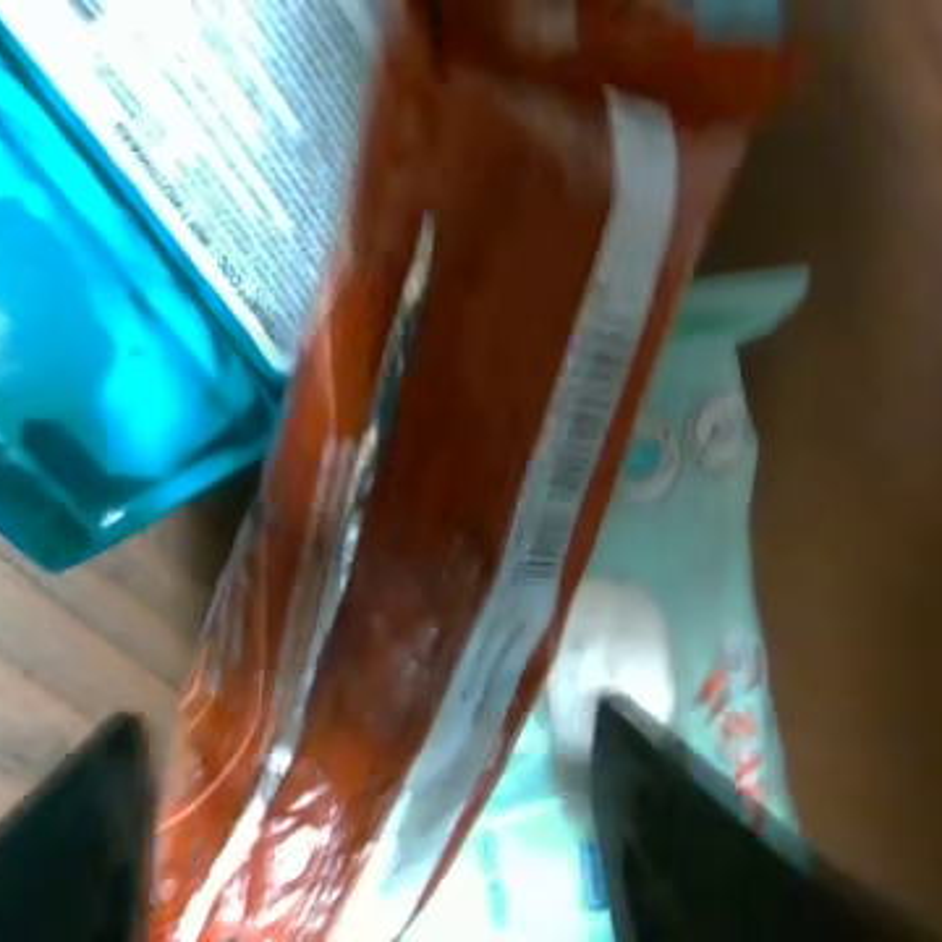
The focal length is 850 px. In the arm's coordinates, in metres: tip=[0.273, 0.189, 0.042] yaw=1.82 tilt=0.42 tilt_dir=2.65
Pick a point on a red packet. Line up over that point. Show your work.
Red packet: pixel (438, 472)
Where the gripper would land: (349, 779)
Offset right in the image ≈ 0.008 m
Offset up in the image ≈ 0.034 m
Image right, in the arm's axes = (cos(yaw), sin(yaw)) = (cos(1.82), sin(1.82)) = (-0.247, 0.969)
Image up, in the arm's axes = (-sin(yaw), cos(yaw)) = (-0.969, -0.247)
Move = offset right × image right + offset up × image up = 0.008 × (-0.247, 0.969) + 0.034 × (-0.969, -0.247) = (-0.035, -0.001) m
New position = tip + move = (0.273, 0.189) + (-0.035, -0.001) = (0.238, 0.188) m
Length of the move = √((-0.035)² + (-0.001)²) = 0.035 m
Lined up already (within 0.02 m)? 0.035 ≥ 0.02, so no
